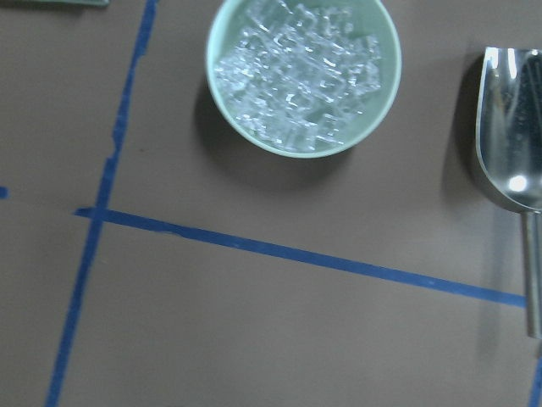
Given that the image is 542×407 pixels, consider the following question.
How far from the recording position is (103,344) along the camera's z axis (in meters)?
0.314

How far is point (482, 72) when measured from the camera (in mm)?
326

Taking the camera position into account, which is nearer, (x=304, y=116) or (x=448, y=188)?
(x=304, y=116)

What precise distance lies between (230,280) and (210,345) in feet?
0.183

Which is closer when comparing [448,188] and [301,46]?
[301,46]

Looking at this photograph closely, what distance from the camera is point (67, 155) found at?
1.021 ft

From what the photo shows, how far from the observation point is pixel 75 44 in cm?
31.2

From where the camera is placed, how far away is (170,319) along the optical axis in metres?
0.318

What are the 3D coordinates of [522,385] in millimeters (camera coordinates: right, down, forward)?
(220, 161, 343)

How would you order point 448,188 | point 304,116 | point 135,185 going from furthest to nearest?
point 448,188, point 135,185, point 304,116

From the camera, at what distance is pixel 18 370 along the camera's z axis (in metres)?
0.308

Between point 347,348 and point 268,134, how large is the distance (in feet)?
0.623

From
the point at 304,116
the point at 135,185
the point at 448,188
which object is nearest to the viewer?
the point at 304,116

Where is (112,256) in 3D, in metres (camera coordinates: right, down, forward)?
(-0.128, 0.044, 0.314)

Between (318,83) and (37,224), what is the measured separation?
0.807 ft

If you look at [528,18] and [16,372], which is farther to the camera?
[528,18]

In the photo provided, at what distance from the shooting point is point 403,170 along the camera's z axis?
33.4 centimetres

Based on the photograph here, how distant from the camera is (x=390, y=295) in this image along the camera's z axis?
0.333 meters

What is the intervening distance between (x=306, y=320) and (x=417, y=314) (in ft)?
0.315

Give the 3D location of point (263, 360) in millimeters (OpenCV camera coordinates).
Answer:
(-7, 131, 324)

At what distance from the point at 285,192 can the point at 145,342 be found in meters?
0.167

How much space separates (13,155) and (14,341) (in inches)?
5.77

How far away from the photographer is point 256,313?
0.324m
